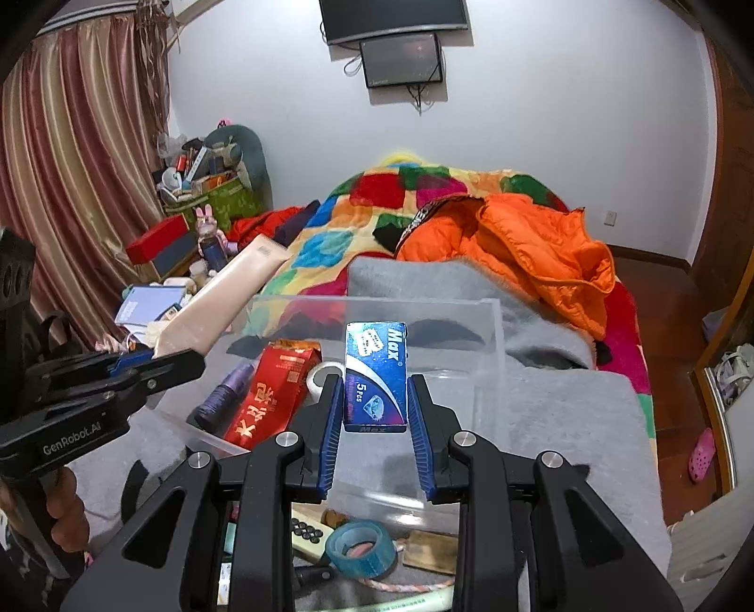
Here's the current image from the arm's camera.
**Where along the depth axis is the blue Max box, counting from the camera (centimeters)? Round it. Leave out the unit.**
12

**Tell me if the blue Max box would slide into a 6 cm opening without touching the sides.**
Yep

